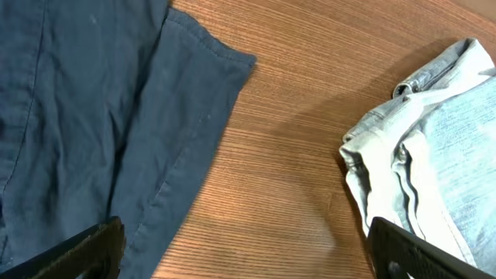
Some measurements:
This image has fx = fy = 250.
Input: Could you tell me how far to the left or right the blue garment at x=122, y=80 is from the fingers, in centimetres?
Output: 9.3 left
Input: What's the forward offset of the blue garment at x=122, y=80 from the fingertips along the tool axis, in centimetres? Leave out the unit.
Output: 11.5
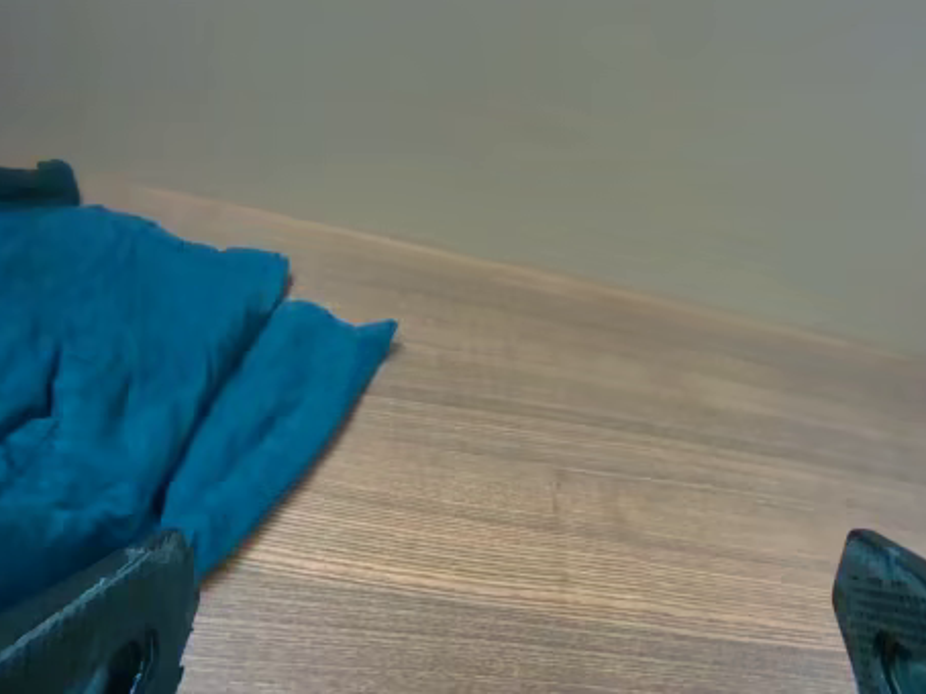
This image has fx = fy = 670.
Input: Could you tell me how far to the left or right the blue garment at x=109, y=394 is from the fingers, in centimetres?
Output: 19.4 left
Input: What's the forward offset of the blue garment at x=109, y=394 from the fingertips along the tool axis, in centimetres? Leave out the unit.
Output: 19.3
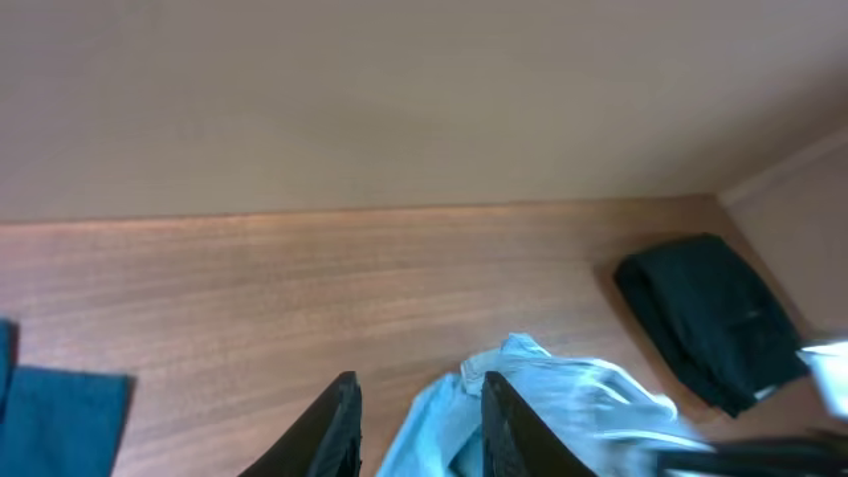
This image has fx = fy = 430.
Input: Could you tell me how far to the left or right the blue garment at x=62, y=408 is from the fingers, in centimetres?
Output: 31.1 left
Input: What's the forward offset of the blue garment at x=62, y=408 from the fingertips along the tool axis, in centimetres? Leave out the unit.
Output: 19.3
